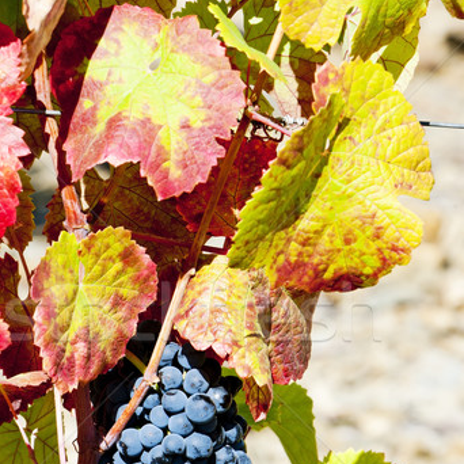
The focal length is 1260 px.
A straight line from the grape leaf at x=341, y=189 to the red autumn leaf at x=151, y=102 would be 11.5 cm long.
In this image, the depth of the grape leaf at x=341, y=189 is roughly 69.3 cm.
Looking through the camera, the red autumn leaf at x=151, y=102 is about 69.0 cm away.
